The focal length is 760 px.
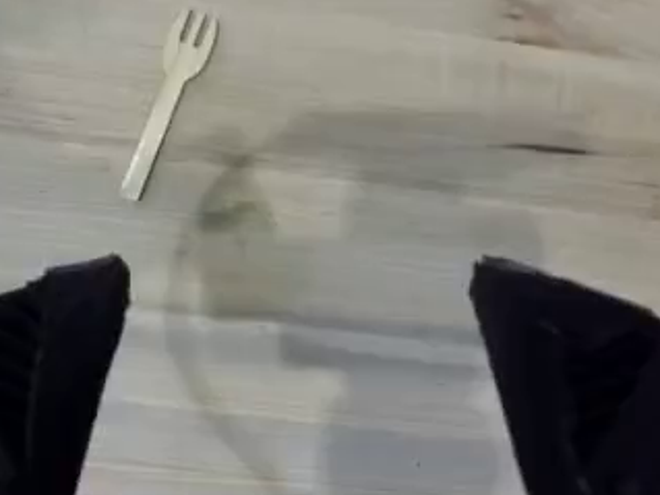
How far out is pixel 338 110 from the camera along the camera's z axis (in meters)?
0.435

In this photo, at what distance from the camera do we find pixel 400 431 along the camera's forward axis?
0.460m

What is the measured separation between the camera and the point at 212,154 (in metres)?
0.430

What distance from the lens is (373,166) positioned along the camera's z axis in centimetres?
44.0

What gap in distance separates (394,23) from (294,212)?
0.122m

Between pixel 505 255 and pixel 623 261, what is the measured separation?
7.3cm

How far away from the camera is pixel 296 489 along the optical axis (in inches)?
18.03

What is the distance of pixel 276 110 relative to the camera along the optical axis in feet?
1.413

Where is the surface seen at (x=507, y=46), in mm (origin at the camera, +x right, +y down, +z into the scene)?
(103, -117, 441)

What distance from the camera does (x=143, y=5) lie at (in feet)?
1.367

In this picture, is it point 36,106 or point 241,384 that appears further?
point 241,384

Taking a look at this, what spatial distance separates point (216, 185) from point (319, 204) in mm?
61

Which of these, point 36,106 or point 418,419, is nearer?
point 36,106

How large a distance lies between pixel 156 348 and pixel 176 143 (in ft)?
0.393

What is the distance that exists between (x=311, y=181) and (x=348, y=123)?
4.0 centimetres

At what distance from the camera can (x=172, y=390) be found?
44.3cm

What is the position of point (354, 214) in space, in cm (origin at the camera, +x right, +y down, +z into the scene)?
(1.4, -2.0, 44.2)

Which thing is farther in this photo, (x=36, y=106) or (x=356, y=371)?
(x=356, y=371)

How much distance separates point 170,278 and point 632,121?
28.7 cm

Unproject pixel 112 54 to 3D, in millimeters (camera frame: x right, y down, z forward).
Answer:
(-122, -109, 418)

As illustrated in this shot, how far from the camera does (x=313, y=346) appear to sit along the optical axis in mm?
449
